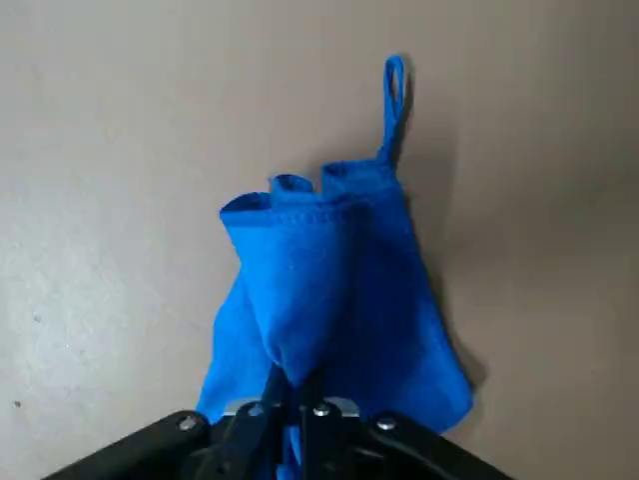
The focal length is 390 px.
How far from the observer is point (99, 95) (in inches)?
7.42

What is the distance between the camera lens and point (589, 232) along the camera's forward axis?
19.2cm

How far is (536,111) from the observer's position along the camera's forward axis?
18.2 cm

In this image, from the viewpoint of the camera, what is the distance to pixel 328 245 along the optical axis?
0.135 metres

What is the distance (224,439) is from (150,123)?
0.512 ft

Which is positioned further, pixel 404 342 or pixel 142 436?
pixel 404 342

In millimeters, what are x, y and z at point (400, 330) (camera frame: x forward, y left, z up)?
(193, -40, -44)

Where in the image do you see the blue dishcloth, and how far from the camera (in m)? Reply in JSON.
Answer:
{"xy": [300, 290], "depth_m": 0.137}

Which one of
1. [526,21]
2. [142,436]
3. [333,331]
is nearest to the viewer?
[142,436]

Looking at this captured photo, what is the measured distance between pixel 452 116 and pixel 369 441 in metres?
0.148

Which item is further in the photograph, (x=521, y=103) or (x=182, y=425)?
(x=521, y=103)

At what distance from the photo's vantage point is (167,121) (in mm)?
190

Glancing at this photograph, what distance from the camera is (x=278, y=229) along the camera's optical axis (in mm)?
134

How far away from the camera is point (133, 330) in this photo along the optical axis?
0.212m

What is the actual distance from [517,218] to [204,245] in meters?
0.160

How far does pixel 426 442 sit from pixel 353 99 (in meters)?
0.148

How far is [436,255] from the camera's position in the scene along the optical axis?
19.8cm

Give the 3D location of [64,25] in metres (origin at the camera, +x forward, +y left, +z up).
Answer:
(0.183, 0.122, 0.103)
